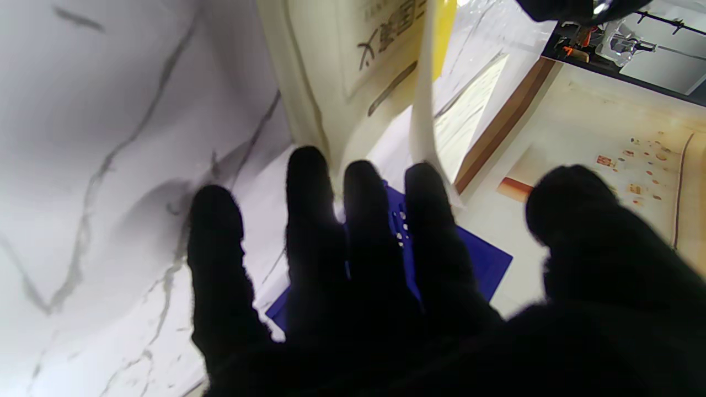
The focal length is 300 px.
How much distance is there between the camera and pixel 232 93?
0.112m

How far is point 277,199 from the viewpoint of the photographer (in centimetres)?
18.0

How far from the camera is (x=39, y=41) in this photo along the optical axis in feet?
0.203

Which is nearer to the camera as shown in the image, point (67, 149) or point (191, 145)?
point (67, 149)

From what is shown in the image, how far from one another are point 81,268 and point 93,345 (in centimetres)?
4.2

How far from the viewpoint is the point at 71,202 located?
0.083 metres

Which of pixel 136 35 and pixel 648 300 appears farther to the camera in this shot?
pixel 136 35

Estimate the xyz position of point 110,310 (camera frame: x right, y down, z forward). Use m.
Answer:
(-0.089, 0.043, 0.113)

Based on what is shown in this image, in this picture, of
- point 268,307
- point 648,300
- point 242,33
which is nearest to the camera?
point 648,300

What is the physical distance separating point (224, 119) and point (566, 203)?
0.370 feet

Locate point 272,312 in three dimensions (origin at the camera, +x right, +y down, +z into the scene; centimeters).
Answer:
(-5.6, 8.8, 23.4)

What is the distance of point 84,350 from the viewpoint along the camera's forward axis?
111 millimetres

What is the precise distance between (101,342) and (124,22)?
0.382 feet

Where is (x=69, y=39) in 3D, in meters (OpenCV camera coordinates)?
(-0.061, -0.036, 0.066)

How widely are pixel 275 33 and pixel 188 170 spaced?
0.197 ft

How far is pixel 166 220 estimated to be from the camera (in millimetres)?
115

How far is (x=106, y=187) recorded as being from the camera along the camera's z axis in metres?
0.089

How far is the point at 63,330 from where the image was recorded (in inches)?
3.91

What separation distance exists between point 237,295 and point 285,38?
0.091 m

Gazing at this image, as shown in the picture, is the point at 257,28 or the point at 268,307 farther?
the point at 268,307

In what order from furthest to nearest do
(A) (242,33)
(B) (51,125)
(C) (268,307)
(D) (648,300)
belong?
(C) (268,307)
(A) (242,33)
(B) (51,125)
(D) (648,300)

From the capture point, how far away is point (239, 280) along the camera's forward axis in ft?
0.313

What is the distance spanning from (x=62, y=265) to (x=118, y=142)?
1.63 inches
